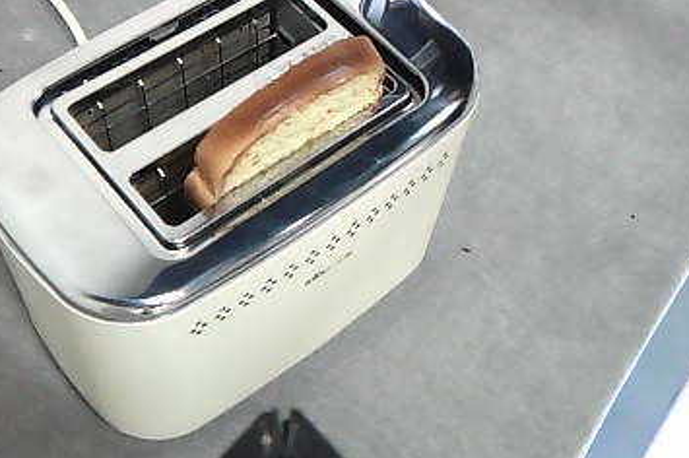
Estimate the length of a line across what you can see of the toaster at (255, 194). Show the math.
Real span ≈ 21.2 cm
Endpoints: (148, 10), (336, 332)
Apparent span = √((336 − 148)² + (332 − 10)²) = 373 px
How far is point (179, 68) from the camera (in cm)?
46.3
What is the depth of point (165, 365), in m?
0.420
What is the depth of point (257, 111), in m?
0.380
